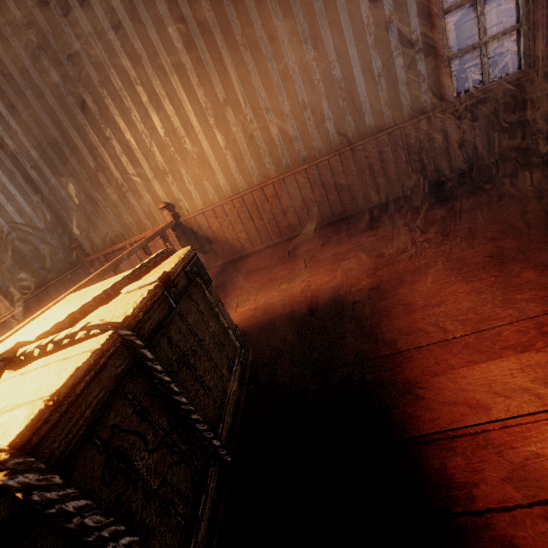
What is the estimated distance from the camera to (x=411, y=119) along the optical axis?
130 inches

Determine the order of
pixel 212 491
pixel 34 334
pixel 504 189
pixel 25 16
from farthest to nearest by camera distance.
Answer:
pixel 25 16 → pixel 504 189 → pixel 34 334 → pixel 212 491

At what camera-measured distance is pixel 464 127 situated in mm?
3303

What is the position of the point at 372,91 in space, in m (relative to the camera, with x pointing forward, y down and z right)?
(3.22, -2.15, 1.16)

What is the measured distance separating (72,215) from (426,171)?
5.03 metres

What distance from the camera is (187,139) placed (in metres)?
3.55

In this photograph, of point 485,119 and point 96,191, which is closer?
point 485,119

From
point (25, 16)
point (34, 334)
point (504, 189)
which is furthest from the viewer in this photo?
point (25, 16)

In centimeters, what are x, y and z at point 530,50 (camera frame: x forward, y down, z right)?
(296, -242, 277)

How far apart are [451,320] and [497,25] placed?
26.3 meters

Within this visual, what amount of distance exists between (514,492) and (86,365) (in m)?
1.37

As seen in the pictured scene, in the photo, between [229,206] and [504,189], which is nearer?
[504,189]

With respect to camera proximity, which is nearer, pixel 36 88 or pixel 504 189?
pixel 504 189

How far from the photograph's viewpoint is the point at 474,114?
3.24m

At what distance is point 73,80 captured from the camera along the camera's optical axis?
3.33 m

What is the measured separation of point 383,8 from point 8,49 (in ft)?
14.1

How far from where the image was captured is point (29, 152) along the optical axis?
3723 mm

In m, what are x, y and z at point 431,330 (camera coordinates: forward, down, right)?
(1.55, 0.32, 0.89)

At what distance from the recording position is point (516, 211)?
2.25 m

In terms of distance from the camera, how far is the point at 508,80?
3051 millimetres

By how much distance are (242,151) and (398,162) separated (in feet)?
6.60

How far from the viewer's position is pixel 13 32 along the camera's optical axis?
315 centimetres

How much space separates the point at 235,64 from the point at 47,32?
2.18 meters
